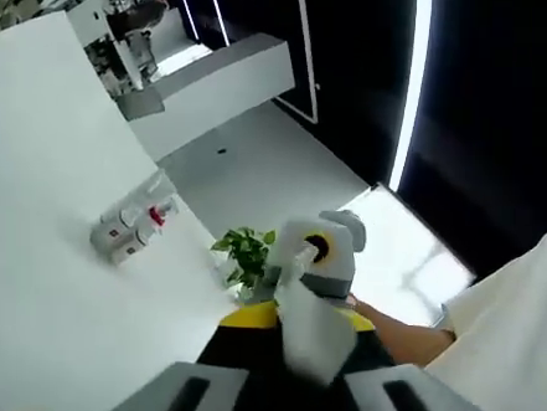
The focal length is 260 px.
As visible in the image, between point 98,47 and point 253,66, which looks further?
point 253,66

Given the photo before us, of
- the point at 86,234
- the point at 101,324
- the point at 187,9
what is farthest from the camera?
the point at 187,9

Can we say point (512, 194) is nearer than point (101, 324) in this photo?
No

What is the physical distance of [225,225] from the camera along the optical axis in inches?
123.02

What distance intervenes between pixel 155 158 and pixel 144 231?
2.925 meters

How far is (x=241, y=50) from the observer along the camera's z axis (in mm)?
2907

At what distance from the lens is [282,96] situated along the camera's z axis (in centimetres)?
405.9

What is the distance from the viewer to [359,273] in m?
2.613

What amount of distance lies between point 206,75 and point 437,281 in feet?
11.449

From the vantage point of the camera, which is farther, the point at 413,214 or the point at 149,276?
the point at 413,214

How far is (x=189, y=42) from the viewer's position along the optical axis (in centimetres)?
518.4

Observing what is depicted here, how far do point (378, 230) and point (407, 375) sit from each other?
3022 millimetres

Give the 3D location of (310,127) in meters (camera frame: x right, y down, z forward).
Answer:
(0.558, -1.190, 3.842)

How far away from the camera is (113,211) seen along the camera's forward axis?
1.339ft

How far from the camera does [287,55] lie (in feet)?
9.778

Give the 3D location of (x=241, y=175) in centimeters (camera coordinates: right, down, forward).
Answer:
(-43.4, -39.4, 347.8)

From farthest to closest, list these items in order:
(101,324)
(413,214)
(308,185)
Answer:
1. (308,185)
2. (413,214)
3. (101,324)

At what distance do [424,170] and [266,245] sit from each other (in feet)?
6.662

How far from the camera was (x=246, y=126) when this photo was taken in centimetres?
398.3

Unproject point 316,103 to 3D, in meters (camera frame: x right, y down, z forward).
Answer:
(0.592, -1.418, 3.428)

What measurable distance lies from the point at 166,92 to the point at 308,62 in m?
1.791

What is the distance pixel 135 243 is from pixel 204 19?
234.73 inches

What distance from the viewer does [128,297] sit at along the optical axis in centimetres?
41.6
